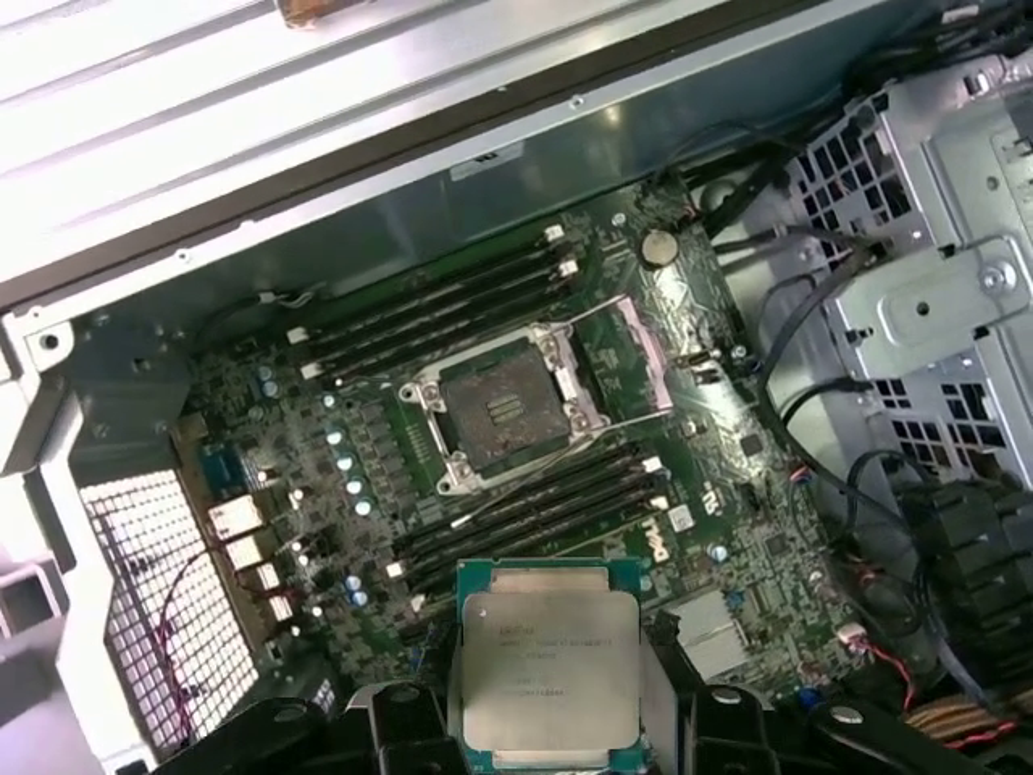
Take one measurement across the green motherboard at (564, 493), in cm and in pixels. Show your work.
Physical size ≈ 25.3 cm
Edges: (334, 578), (757, 423)
Apparent size = √((757 − 334)² + (578 − 423)²) = 451 px
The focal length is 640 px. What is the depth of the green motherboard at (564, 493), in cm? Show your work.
Depth = focal length × physical size / apparent size = 640 × 25.3 / 451 = 35.9 cm
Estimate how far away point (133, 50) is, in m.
0.370
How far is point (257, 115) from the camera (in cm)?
37.1
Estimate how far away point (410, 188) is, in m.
0.215
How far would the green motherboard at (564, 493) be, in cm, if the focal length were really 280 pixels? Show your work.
Depth = focal length × physical size / apparent size = 280 × 25.3 / 451 = 15.7 cm
